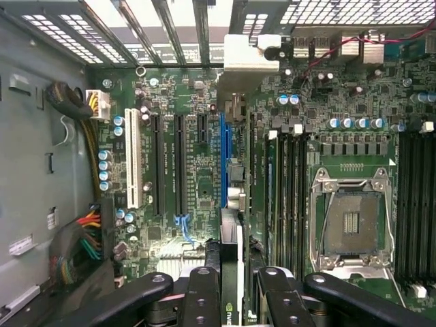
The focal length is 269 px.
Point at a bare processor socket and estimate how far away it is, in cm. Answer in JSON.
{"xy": [351, 225], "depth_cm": 24.8}
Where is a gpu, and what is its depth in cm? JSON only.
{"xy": [230, 239], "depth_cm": 13.3}
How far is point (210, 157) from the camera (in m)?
0.243
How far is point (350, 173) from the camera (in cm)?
24.5
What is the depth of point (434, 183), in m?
0.244
